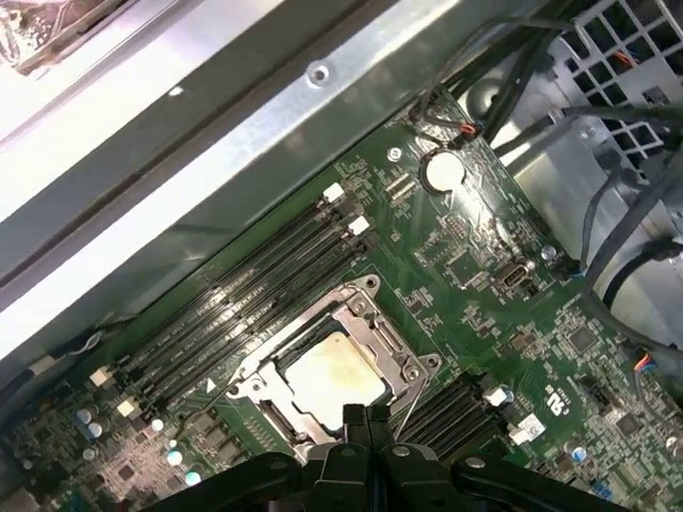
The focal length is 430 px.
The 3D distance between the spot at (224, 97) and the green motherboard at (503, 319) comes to 0.20 m.
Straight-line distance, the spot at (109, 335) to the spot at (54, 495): 0.09 m.
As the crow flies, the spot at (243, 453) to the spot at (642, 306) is 0.25 m.
